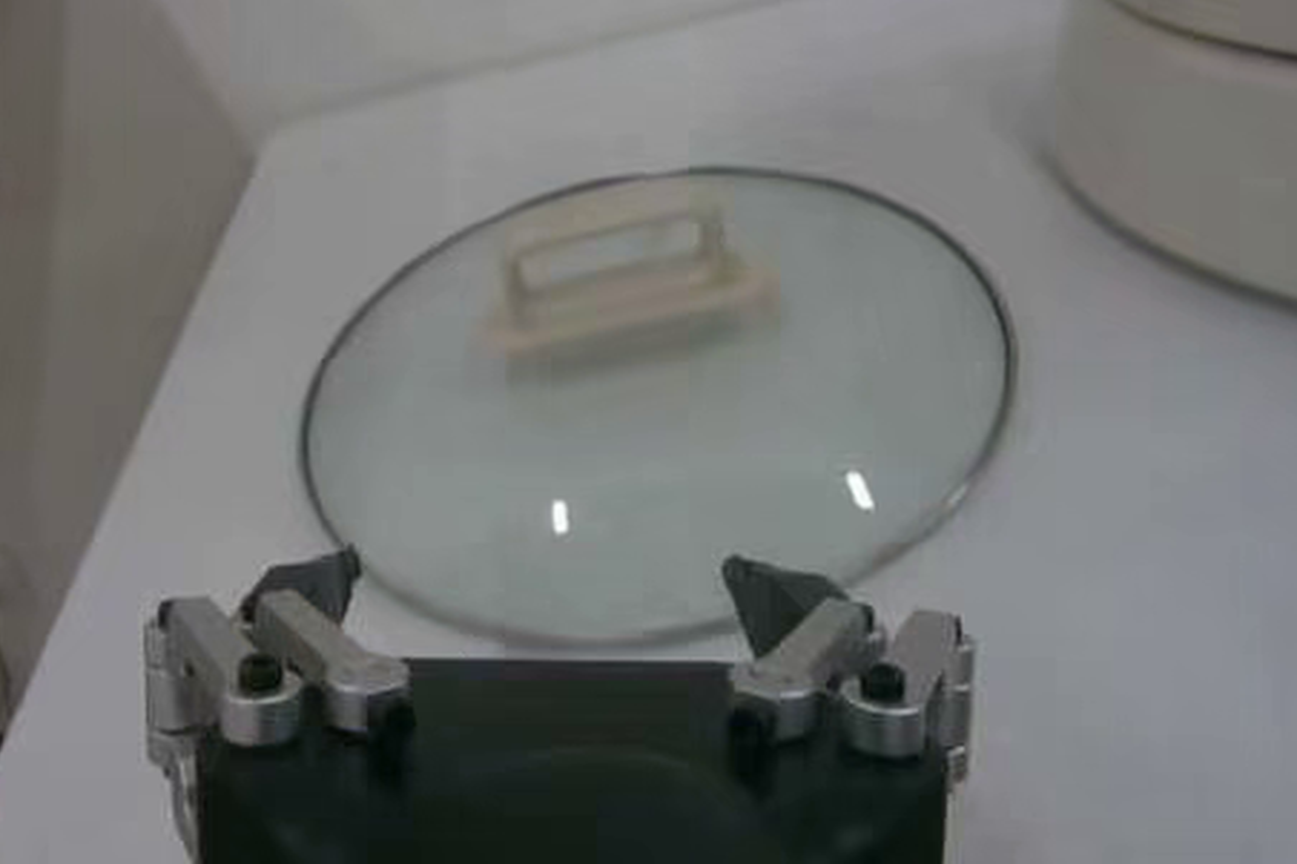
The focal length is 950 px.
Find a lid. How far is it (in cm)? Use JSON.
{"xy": [681, 374], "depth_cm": 37.0}
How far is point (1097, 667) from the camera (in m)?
0.24
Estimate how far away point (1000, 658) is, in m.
0.25
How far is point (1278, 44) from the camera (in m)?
0.28
